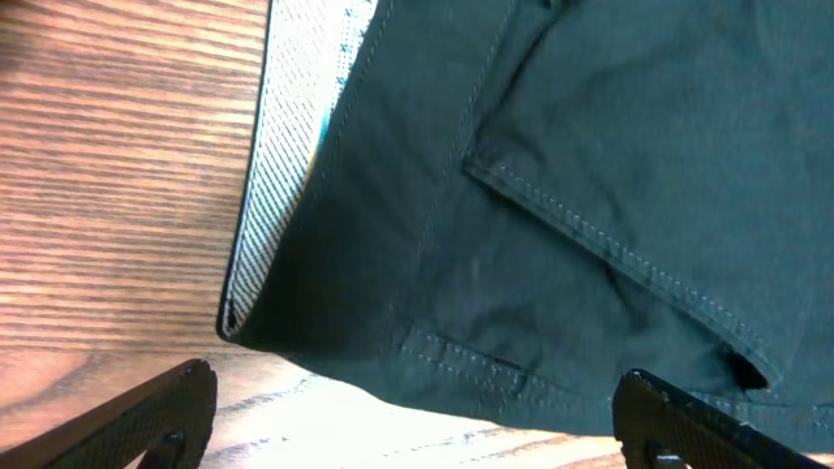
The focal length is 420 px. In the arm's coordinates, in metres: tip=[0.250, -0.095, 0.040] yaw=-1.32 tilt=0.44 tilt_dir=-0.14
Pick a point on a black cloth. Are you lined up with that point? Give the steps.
Black cloth: pixel (528, 163)
Going straight down, the gripper lands at: (392, 330)
Gap right in the image ≈ 0.044 m
Gap up in the image ≈ 0.056 m
Image right, in the arm's axes = (cos(yaw), sin(yaw)) = (cos(-1.32), sin(-1.32)) = (0.248, -0.969)
Image up, in the arm's axes = (-sin(yaw), cos(yaw)) = (0.969, 0.248)
Move = gap right × image right + gap up × image up = 0.044 × (0.248, -0.969) + 0.056 × (0.969, 0.248) = (0.065, -0.029) m
Target = tip + move = (0.250, -0.095) + (0.065, -0.029) = (0.315, -0.124) m
Distance to move = √(0.065² + (-0.029)²) = 0.071 m
Lined up (within 0.02 m)? 0.071 ≥ 0.02, so no
